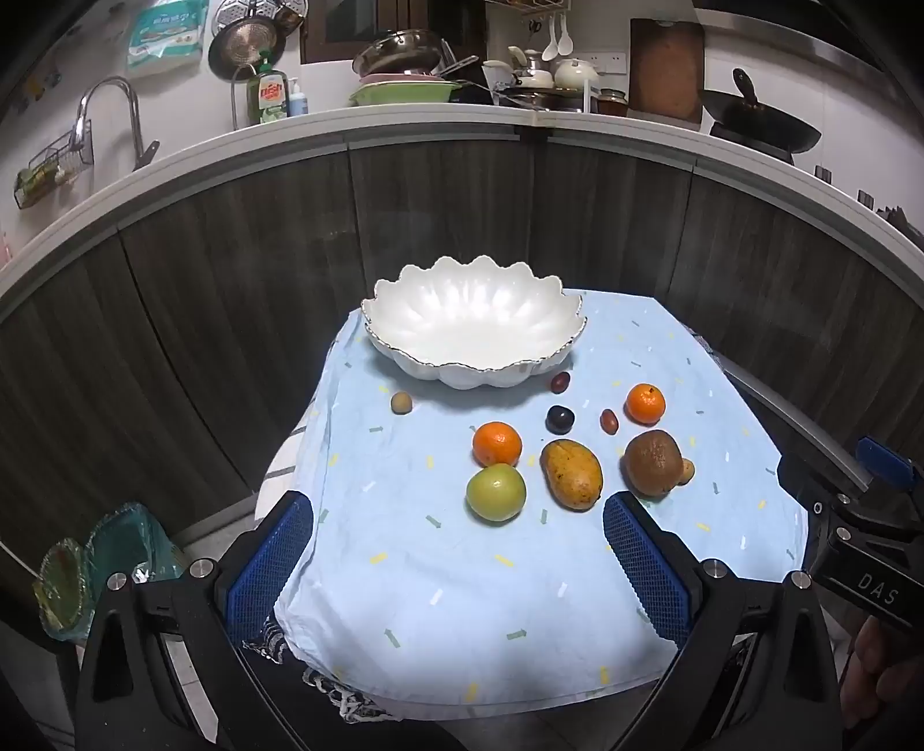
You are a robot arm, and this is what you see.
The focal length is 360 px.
Would lifting the brown kiwi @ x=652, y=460 straight up in the picture leave it on the right side of the image?
yes
The arm nudges the brown kiwi directly toward the green apple. In which image direction does the brown kiwi move, right or left?
left
